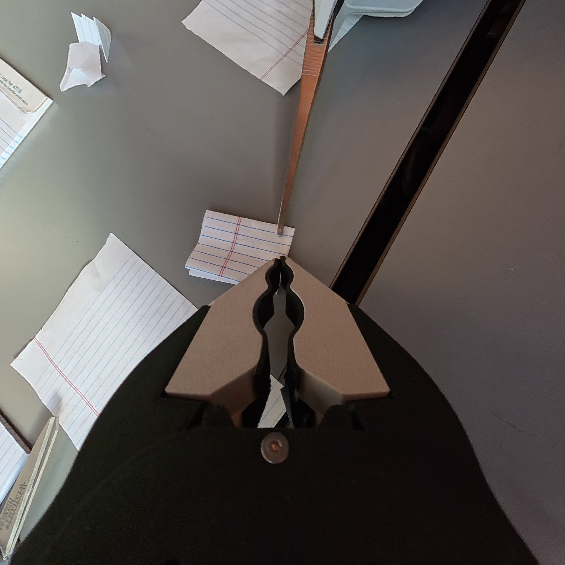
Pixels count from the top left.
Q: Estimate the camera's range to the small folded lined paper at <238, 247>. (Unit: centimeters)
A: 16.2
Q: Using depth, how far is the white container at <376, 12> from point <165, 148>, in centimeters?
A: 17.2
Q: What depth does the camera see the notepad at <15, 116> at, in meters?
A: 0.220
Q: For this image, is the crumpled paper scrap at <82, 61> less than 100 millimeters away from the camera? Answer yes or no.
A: No
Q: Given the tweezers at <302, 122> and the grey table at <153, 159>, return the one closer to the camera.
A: tweezers
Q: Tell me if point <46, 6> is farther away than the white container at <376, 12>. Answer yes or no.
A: Yes
